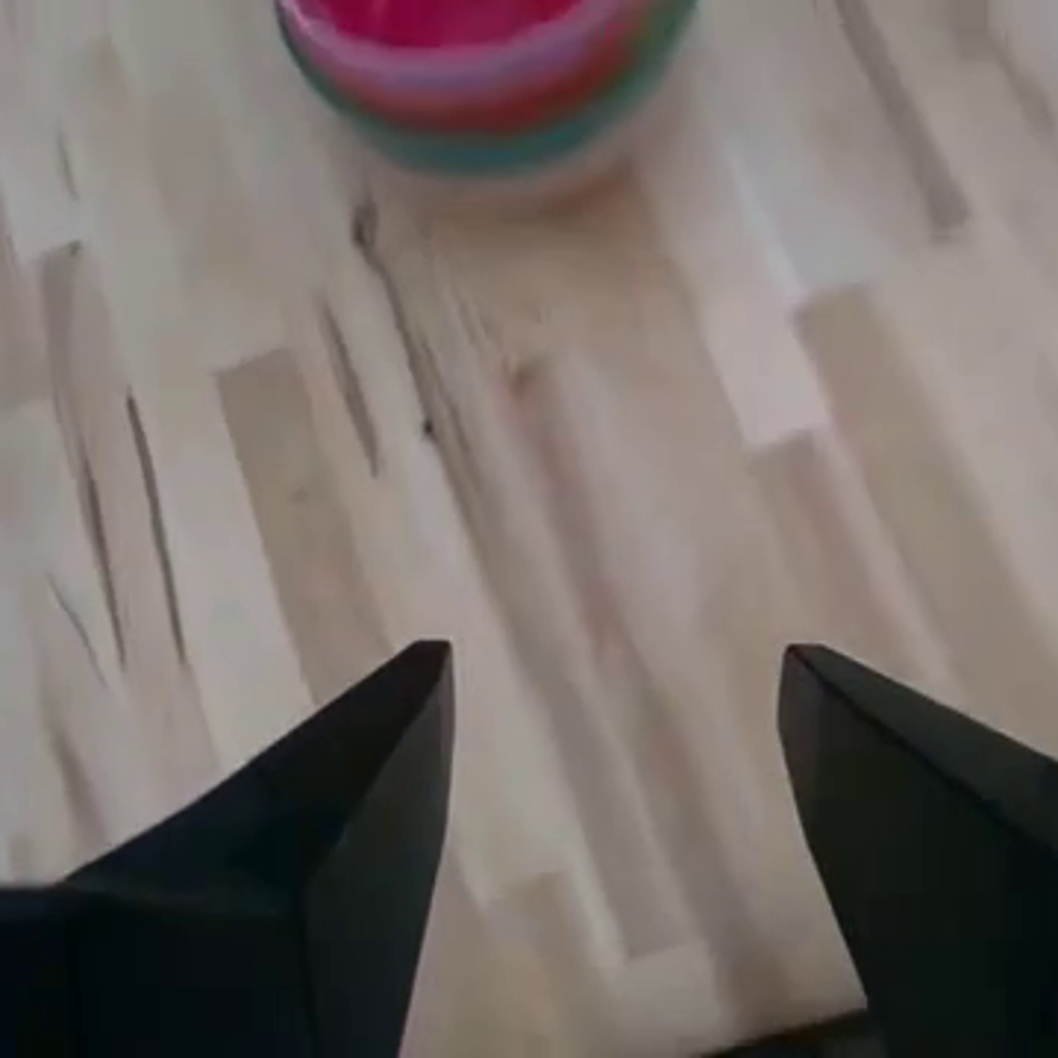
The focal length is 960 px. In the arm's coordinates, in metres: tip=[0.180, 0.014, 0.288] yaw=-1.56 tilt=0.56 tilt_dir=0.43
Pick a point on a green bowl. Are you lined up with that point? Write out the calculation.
Green bowl: pixel (439, 151)
Where the gripper would land: (732, 677)
Gap right in the picture ≈ -0.101 m
Gap up in the picture ≈ 0.199 m
Picture right, in the arm's axes = (cos(yaw), sin(yaw)) = (cos(-1.56), sin(-1.56)) = (0.011, -1.000)
Picture up, in the arm's axes = (-sin(yaw), cos(yaw)) = (1.000, 0.011)
Move = gap right * picture right + gap up * picture up = -0.101 * (0.011, -1.000) + 0.199 * (1.000, 0.011) = (0.198, 0.103) m
New position = tip + move = (0.180, 0.014) + (0.198, 0.103) = (0.378, 0.117) m
Distance to move = sqrt(0.198^2 + 0.103^2) = 0.223 m
Lined up (within 0.02 m)? 0.223 >= 0.02, so no
